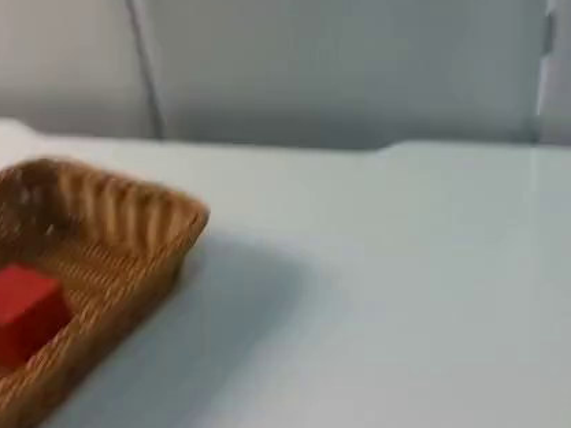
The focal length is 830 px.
Question: Answer this for the image: the basket at pixel <115, 214> closer to the camera than the surface at <522, 349>?
A: Yes
B: No
Answer: B

Question: How much distance separates the camera from the surface at <163, 159>?
A: 852 millimeters
B: 471 millimeters
Answer: A

Question: Which has more distance from the camera: the cube at pixel <13, 311> or the surface at <495, 63>?
A: the surface at <495, 63>
B: the cube at pixel <13, 311>
Answer: A

Question: Not the pixel distance, the real one: how far is the surface at <348, 399> from the surface at <304, 291>?
A: 121 millimeters
B: 486 millimeters
C: 193 millimeters
D: 306 millimeters
Answer: A

Question: Can you tell how far the surface at <304, 291> is from the camera?
A: 1991 millimeters
B: 1156 millimeters
C: 671 millimeters
Answer: C

Question: What's farther from the viewpoint: the surface at <282, 77> or the surface at <19, 415>?
A: the surface at <19, 415>
B: the surface at <282, 77>
Answer: B

